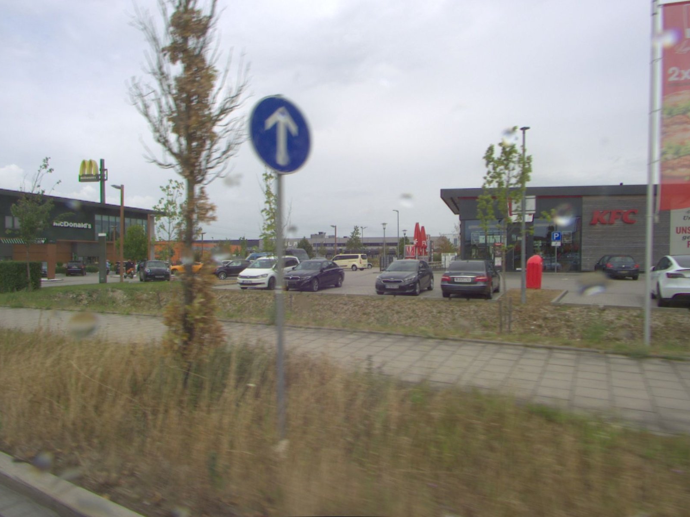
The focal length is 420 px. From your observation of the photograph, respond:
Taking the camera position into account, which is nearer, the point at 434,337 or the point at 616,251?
the point at 434,337

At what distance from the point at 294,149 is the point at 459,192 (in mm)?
32876

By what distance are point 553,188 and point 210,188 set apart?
108ft

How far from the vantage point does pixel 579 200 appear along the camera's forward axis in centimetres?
3194

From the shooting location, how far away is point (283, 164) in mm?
3353

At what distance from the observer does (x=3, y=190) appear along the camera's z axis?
46681 mm

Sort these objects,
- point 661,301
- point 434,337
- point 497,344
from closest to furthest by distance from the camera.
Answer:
point 497,344 → point 434,337 → point 661,301

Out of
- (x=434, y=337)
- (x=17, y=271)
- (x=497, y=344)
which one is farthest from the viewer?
(x=17, y=271)

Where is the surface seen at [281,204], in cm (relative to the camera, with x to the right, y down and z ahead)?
(-210, -171, 1404)

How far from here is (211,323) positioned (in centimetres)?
421

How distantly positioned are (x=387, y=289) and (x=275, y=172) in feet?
47.9

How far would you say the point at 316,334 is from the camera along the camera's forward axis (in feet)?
26.6

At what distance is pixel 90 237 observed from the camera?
59.7m

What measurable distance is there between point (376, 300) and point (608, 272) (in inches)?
684

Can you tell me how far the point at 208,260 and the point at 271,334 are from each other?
13.8 feet

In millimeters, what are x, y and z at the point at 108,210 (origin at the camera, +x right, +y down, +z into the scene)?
(-35454, -6889, 62578)

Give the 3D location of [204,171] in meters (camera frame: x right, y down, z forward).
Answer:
(-1.42, -0.85, 4.25)

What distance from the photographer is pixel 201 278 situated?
418cm

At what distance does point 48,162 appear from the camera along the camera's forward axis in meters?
19.9

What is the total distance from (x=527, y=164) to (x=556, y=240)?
23438 mm

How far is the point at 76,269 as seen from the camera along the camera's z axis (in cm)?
4540

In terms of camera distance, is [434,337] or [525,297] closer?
[434,337]
